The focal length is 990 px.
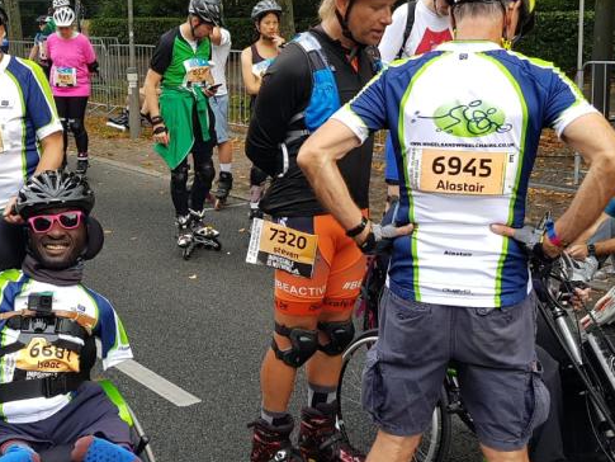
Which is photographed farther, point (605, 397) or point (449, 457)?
point (449, 457)

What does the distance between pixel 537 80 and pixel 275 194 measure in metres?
1.34

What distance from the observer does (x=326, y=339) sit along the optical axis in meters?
4.08

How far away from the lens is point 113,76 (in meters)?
17.6

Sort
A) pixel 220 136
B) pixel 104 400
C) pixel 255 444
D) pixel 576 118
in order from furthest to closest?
pixel 220 136 → pixel 255 444 → pixel 104 400 → pixel 576 118

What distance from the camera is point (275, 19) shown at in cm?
928

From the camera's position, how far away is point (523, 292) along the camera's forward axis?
3.05m

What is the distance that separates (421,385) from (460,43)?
3.36 feet

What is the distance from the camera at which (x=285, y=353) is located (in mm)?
3938

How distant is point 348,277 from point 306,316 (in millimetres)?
231

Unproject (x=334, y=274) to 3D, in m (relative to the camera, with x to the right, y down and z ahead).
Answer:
(0.10, 0.17, 3.96)

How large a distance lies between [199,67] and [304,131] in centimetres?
497

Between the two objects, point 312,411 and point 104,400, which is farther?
point 312,411

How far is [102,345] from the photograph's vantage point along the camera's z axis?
3530 millimetres

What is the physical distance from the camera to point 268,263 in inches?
156

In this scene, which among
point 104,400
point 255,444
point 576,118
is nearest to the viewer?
point 576,118

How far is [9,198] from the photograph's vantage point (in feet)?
15.2

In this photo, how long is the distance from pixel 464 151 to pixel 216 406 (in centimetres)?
269

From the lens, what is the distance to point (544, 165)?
1219 centimetres

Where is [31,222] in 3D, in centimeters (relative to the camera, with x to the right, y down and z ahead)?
(-98, -3, 345)

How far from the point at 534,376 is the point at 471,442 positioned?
167cm

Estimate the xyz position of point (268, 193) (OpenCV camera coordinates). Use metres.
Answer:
(-0.16, -0.15, 4.02)

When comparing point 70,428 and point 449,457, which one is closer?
point 70,428
